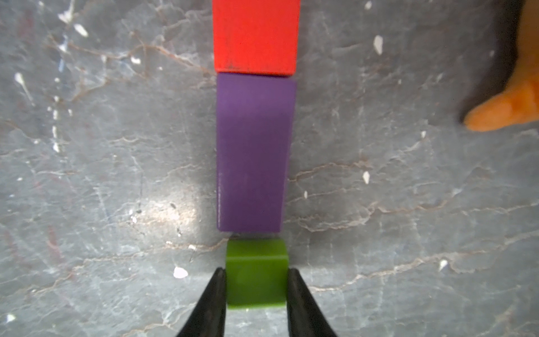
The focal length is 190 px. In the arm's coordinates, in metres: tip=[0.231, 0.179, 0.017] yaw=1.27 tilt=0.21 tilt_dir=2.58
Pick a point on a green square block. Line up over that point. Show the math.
Green square block: pixel (257, 259)
Where the gripper would land: (262, 276)
Offset right in the picture: about -0.003 m
Offset up in the picture: about 0.013 m
Picture right, in the arm's axes = (cos(yaw), sin(yaw)) = (cos(1.27), sin(1.27)) = (0.296, 0.955)
Picture up, in the arm's axes = (-sin(yaw), cos(yaw)) = (-0.955, 0.296)
Move = offset right * picture right + offset up * picture up = -0.003 * (0.296, 0.955) + 0.013 * (-0.955, 0.296) = (-0.013, 0.001) m
Target = tip + move = (0.231, 0.179) + (-0.013, 0.001) = (0.218, 0.180) m
Distance to move = sqrt((-0.013)^2 + 0.001^2) = 0.013 m
Already lined up (within 0.02 m)? 0.013 < 0.02, so yes
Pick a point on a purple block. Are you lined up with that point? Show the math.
Purple block: pixel (255, 100)
Where the gripper would land: (262, 276)
Offset right in the picture: about -0.004 m
Offset up in the picture: about 0.078 m
Picture right, in the arm's axes = (cos(yaw), sin(yaw)) = (cos(1.27), sin(1.27)) = (0.296, 0.955)
Picture up, in the arm's axes = (-sin(yaw), cos(yaw)) = (-0.955, 0.296)
Move = offset right * picture right + offset up * picture up = -0.004 * (0.296, 0.955) + 0.078 * (-0.955, 0.296) = (-0.076, 0.019) m
Target = tip + move = (0.231, 0.179) + (-0.076, 0.019) = (0.155, 0.198) m
Distance to move = sqrt((-0.076)^2 + 0.019^2) = 0.078 m
Lined up (within 0.02 m)? 0.078 >= 0.02, so no
